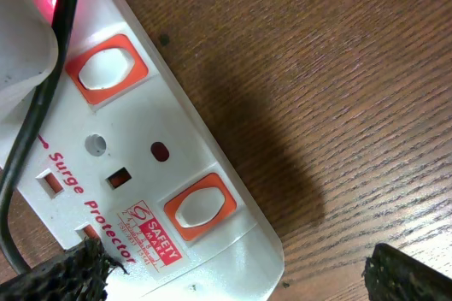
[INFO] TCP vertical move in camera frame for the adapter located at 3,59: Up.
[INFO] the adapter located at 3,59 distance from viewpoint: 3in.
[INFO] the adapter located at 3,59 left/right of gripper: Left.
